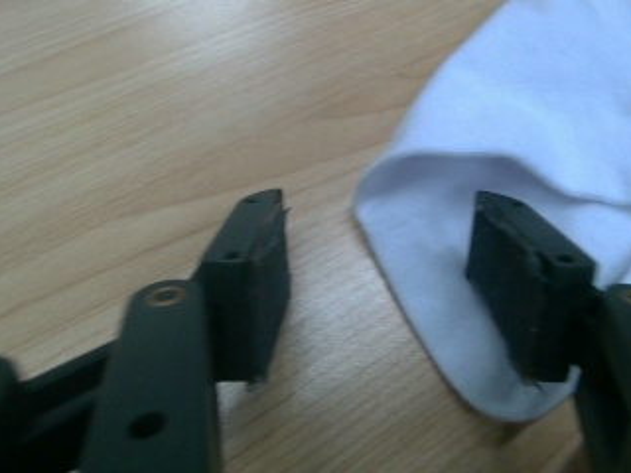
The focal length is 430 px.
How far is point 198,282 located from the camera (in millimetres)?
75

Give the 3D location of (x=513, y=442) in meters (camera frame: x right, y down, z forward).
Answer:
(0.044, 0.046, 0.092)

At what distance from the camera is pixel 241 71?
0.137 metres

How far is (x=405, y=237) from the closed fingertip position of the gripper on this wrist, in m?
0.014

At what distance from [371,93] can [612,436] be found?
0.351ft

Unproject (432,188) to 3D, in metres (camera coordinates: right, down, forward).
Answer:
(0.029, -0.012, 0.105)

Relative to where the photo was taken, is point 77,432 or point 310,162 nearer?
point 77,432

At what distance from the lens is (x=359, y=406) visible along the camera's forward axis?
96 millimetres

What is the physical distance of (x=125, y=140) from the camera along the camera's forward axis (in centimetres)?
12.8

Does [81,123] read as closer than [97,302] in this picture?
No

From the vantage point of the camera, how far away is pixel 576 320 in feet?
0.229

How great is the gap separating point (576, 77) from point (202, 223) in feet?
0.374

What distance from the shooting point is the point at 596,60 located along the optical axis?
121 millimetres

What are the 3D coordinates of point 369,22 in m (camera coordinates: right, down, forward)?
(0.019, -0.073, 0.144)

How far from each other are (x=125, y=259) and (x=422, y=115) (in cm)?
8.5

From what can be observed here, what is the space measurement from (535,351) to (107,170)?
11.6cm

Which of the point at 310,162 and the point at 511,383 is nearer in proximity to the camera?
the point at 511,383

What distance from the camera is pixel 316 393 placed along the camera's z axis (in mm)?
98

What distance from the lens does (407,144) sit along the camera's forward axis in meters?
0.104

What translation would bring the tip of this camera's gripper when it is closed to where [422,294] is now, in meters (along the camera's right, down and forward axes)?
(0.005, 0.006, -0.018)

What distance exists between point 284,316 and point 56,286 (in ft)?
0.189

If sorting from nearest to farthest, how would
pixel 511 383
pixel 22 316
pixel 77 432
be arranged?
pixel 77 432, pixel 511 383, pixel 22 316

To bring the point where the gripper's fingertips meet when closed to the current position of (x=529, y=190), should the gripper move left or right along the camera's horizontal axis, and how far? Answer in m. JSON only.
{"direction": "right", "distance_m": 0.034}

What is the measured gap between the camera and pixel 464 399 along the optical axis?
0.095m

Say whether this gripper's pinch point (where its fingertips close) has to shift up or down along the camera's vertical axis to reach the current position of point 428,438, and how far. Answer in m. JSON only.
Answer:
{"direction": "down", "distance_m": 0.037}

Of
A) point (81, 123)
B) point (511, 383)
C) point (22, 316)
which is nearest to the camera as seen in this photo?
point (511, 383)
